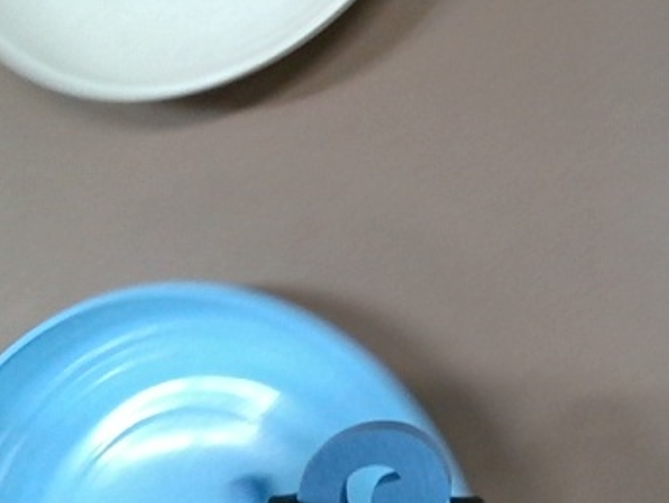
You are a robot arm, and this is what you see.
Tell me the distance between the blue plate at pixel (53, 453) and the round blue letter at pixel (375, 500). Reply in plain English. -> About 16.4 centimetres, straight-line.
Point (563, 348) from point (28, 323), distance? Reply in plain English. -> My estimate is 19.8 centimetres.
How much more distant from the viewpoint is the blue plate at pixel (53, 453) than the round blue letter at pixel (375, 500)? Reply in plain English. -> Something like 12.5 centimetres.
